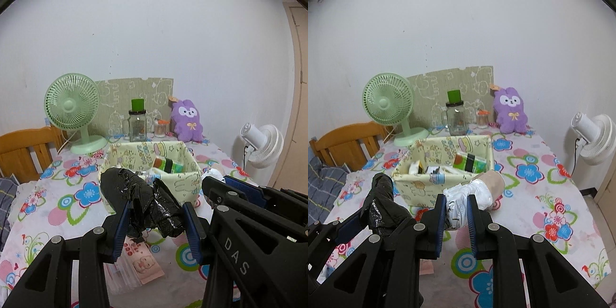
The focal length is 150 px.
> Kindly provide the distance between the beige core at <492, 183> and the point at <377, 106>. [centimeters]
50.1 cm
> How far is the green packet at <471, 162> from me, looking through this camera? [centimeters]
32.9 cm
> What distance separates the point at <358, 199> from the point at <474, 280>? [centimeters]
38.0 cm
